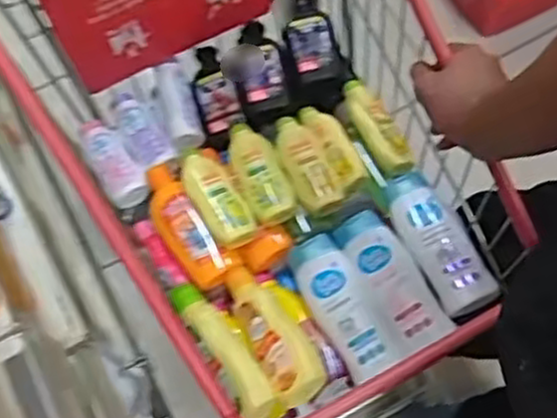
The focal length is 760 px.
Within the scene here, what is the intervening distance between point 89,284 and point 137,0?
63.4 centimetres

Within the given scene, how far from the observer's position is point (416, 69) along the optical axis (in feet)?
2.29

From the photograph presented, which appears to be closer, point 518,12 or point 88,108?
point 88,108

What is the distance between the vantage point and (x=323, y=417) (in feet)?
2.11

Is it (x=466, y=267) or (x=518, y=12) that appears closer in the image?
(x=466, y=267)

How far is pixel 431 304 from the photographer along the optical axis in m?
0.80

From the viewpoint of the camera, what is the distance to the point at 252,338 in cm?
80.7

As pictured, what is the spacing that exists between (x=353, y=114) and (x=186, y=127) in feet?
0.67

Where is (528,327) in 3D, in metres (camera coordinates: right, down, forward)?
(0.160, 0.076, 0.485)

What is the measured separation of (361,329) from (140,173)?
0.34m

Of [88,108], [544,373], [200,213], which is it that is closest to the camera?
[544,373]

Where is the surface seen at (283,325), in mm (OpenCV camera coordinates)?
(6, 123, 801)

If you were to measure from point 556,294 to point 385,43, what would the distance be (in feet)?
1.37

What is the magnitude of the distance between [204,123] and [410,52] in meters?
0.27

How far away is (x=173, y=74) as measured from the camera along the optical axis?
98.6cm

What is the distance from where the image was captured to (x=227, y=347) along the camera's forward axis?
31.66 inches

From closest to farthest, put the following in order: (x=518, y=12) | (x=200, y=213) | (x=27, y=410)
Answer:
1. (x=27, y=410)
2. (x=200, y=213)
3. (x=518, y=12)

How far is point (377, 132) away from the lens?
890mm

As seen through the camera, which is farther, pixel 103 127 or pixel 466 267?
pixel 103 127

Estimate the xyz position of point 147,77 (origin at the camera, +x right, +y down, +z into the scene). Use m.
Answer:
(-0.167, -0.169, 0.978)

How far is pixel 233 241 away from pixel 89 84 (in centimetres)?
26.5

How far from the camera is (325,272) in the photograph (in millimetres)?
817

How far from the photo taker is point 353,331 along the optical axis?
0.79m
